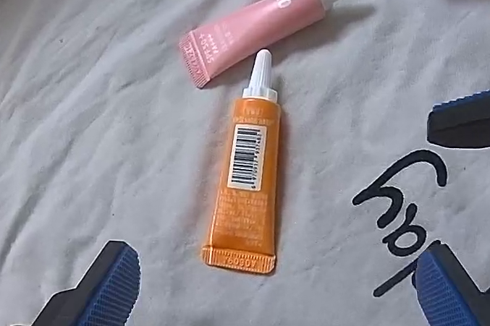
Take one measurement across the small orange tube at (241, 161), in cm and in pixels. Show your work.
Actual span: about 5.9 cm
Edge pixels: (238, 269), (244, 91)
Span in pixels = sqrt((244 - 238)^2 + (269 - 91)^2) = 178 px
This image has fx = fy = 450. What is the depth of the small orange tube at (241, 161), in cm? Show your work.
Distance = focal length * actual span / span in pixels = 450 * 5.9 / 178 = 14.9 cm
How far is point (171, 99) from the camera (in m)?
0.164
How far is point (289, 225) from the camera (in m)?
0.144
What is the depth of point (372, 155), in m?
0.148
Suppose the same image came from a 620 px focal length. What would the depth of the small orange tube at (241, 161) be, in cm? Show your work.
Distance = focal length * actual span / span in pixels = 620 * 5.9 / 178 = 20.6 cm
